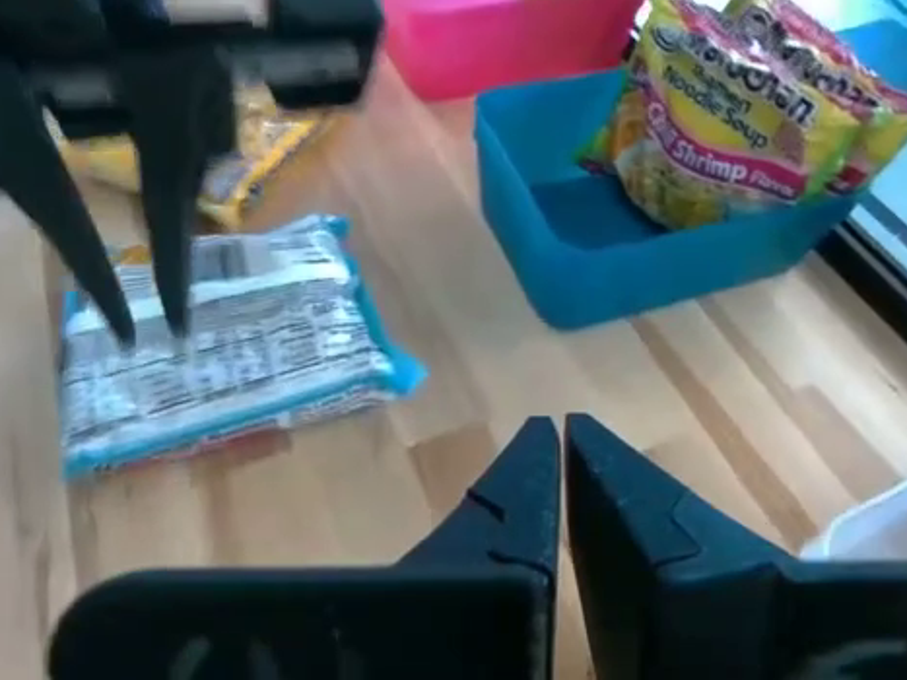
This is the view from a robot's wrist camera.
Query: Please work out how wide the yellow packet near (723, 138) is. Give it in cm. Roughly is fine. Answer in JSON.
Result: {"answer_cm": 12}
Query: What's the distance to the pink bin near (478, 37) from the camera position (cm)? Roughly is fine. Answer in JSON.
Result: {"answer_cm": 40}
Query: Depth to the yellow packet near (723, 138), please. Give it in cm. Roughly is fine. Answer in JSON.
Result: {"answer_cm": 32}
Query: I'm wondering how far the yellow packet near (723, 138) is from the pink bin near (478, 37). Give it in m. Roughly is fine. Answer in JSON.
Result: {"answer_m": 0.18}
